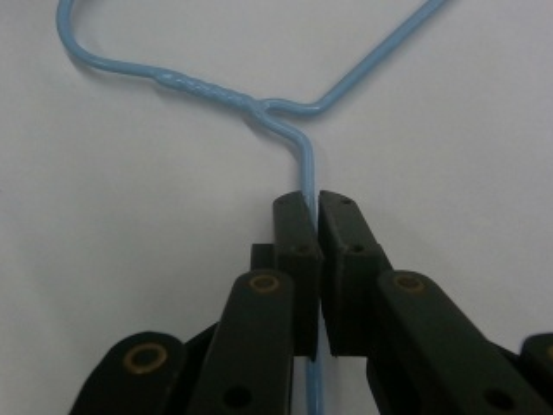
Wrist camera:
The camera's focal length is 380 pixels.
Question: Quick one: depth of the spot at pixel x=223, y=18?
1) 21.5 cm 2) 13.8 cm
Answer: 2) 13.8 cm

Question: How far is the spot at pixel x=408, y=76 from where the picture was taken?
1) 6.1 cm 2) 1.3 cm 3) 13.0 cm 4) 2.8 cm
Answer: 3) 13.0 cm

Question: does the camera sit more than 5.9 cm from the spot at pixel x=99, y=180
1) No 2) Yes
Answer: 2) Yes

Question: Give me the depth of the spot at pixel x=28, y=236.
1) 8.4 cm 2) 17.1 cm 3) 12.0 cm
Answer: 3) 12.0 cm

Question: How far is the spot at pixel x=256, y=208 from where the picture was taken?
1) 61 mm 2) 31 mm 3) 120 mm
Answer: 3) 120 mm

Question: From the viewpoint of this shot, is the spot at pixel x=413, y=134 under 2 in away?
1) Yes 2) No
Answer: 2) No

